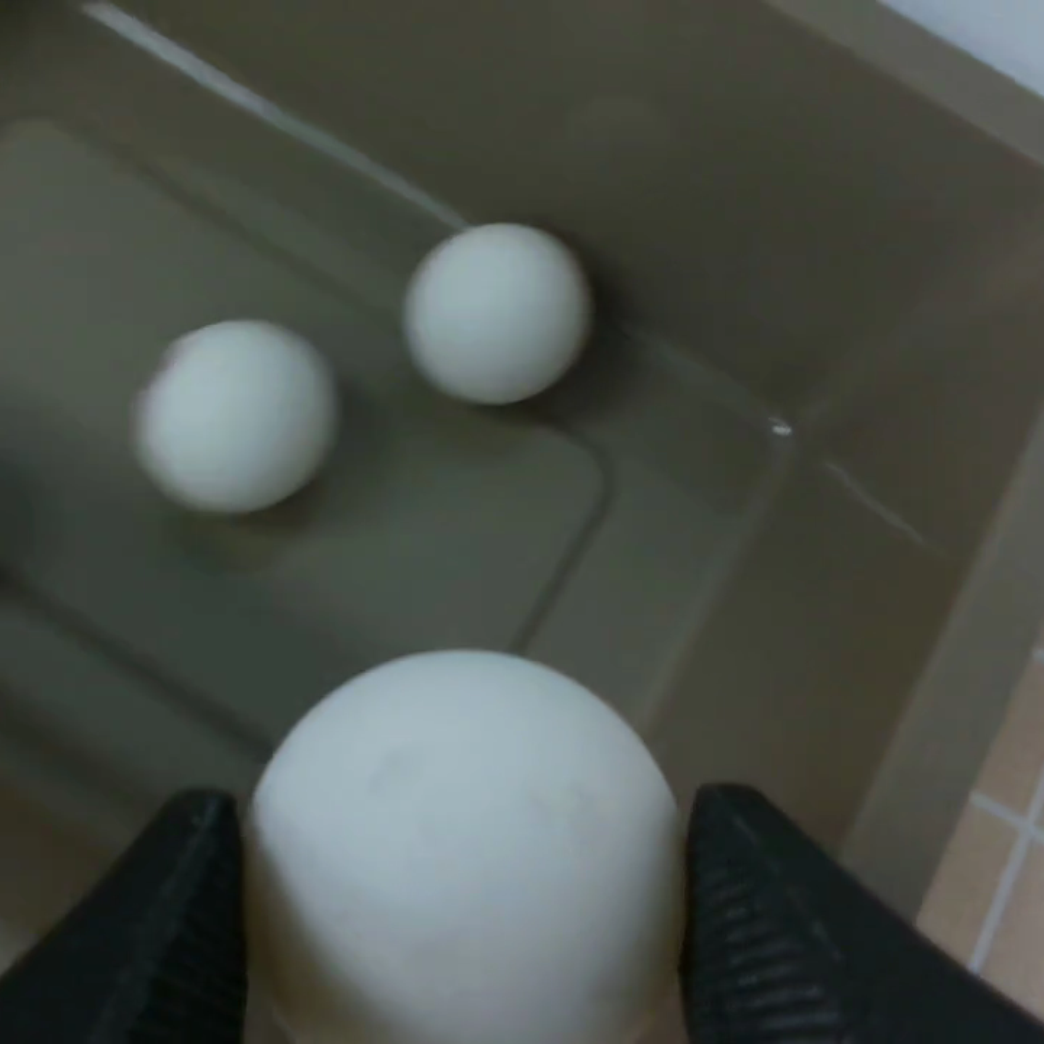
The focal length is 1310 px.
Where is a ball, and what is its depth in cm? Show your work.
Pixel: (463, 817)
Edge pixels: (247, 847), (680, 847)
Span in the image = 680 − 247 = 433 px
True span ≈ 3.7 cm
Distance = focal length × true span ÷ span in the image = 1310 × 3.7 ÷ 433 = 11.2 cm
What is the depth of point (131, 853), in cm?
10.3
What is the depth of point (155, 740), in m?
0.272
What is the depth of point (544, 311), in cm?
28.3
